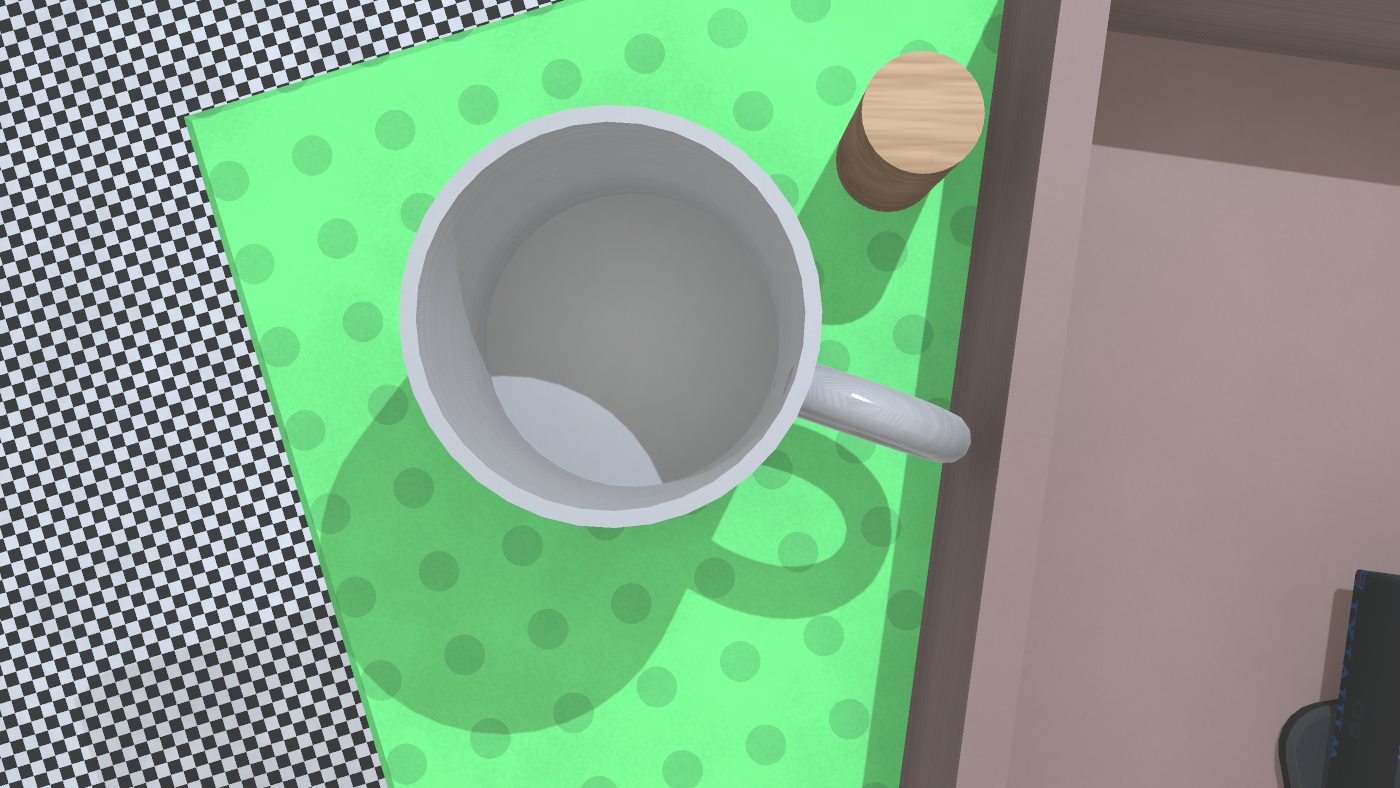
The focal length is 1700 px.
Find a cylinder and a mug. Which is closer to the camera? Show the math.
Cylinder: at (909, 130), depth: about 33.9 cm
Mug: at (627, 322), depth: about 39.9 cm
Comparison: 33.9 < 39.9
Answer: cylinder
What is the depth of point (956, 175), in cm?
40.4
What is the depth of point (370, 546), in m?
0.403
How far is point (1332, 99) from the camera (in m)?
0.401
